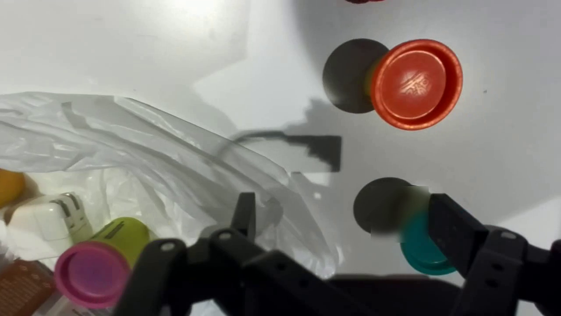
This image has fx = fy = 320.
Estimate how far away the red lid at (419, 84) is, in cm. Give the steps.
Real size ≈ 5.0 cm
Endpoints: (371, 84), (462, 84)
Apparent size = 462 − 371 = 91 px
Depth = focal length × real size / apparent size = 320 × 5.0 / 91 = 17.6 cm
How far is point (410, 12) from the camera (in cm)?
22.2
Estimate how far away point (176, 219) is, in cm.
26.3
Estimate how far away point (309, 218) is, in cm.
24.8
